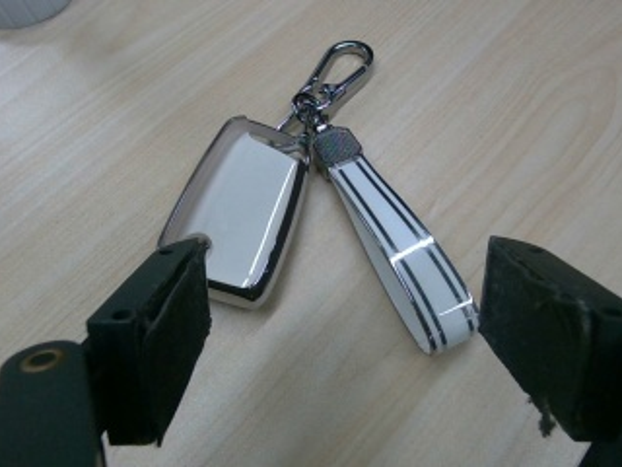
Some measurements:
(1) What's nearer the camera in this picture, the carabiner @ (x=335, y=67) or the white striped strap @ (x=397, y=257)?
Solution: the white striped strap
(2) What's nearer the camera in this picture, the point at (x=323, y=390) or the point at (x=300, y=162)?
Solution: the point at (x=323, y=390)
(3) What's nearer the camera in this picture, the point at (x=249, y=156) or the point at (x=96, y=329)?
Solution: the point at (x=96, y=329)
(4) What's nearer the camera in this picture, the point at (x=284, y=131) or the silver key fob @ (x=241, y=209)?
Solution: the silver key fob @ (x=241, y=209)
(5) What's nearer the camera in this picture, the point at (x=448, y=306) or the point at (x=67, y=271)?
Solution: the point at (x=448, y=306)
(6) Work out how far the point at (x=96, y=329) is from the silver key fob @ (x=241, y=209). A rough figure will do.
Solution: approximately 86 millimetres
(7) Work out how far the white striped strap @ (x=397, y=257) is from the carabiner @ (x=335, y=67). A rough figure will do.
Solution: approximately 103 millimetres
